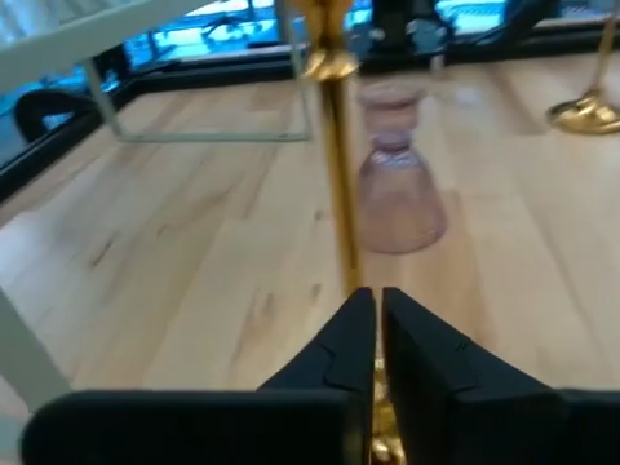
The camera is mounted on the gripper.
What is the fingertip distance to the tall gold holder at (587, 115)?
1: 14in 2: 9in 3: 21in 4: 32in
1: 14in

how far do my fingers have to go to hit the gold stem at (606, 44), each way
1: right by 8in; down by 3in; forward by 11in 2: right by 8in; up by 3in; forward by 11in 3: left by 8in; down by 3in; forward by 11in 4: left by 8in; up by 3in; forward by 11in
2: right by 8in; up by 3in; forward by 11in

